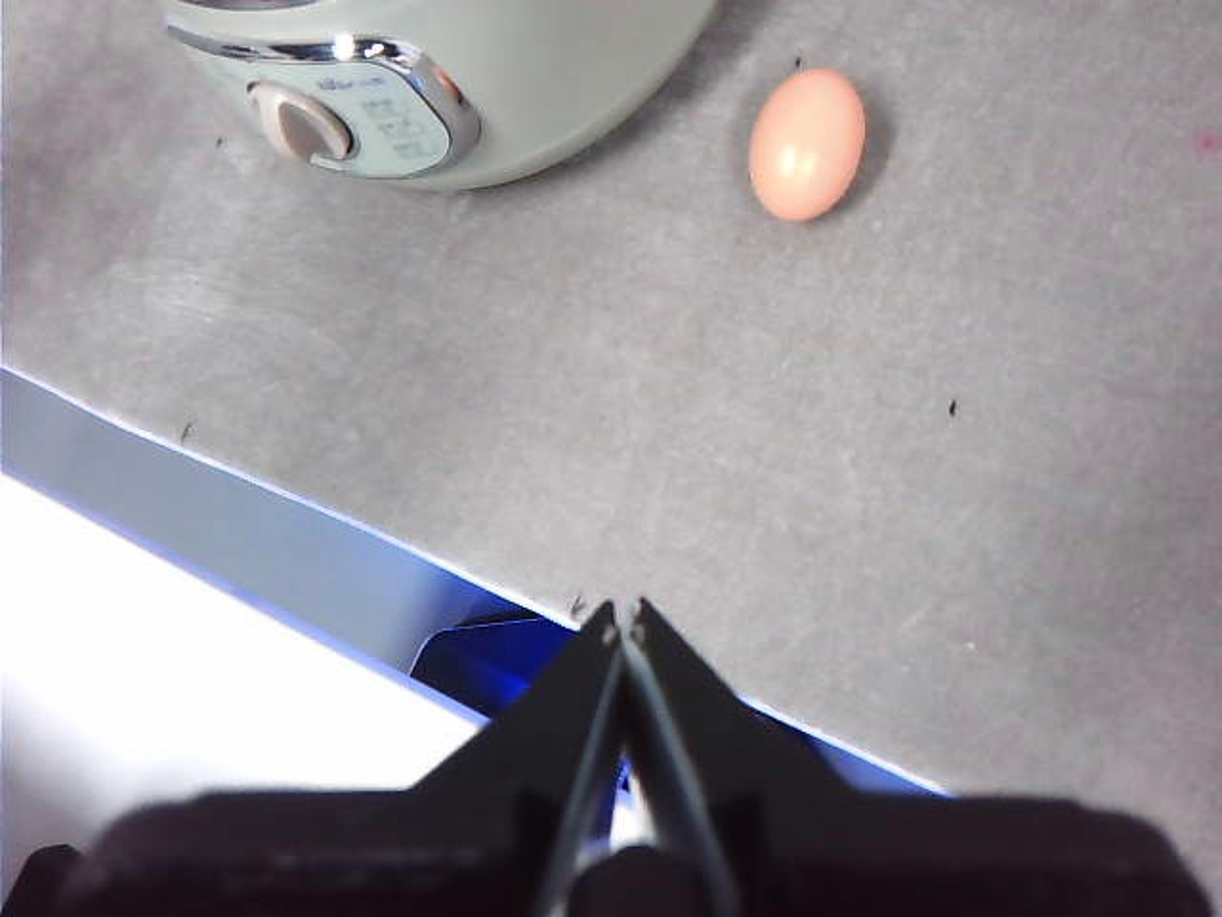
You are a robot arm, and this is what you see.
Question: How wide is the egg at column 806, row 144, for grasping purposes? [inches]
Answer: My estimate is 1.6in.

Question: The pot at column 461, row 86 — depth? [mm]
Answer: 311mm, roughly.

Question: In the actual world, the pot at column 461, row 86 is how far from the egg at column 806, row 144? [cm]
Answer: I get 12.8cm.

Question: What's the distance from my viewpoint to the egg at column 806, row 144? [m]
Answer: The depth is 0.321m.

